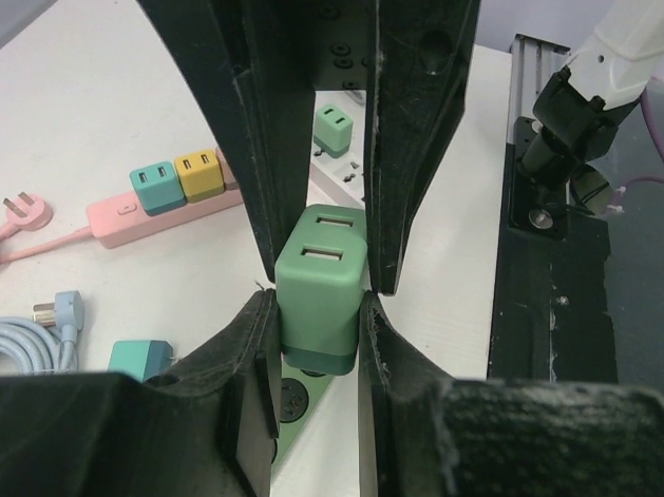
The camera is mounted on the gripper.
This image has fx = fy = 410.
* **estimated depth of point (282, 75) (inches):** 5
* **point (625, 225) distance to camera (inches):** 20
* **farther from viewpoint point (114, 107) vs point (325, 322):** point (114, 107)
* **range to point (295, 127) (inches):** 6
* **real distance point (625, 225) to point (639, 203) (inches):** 2
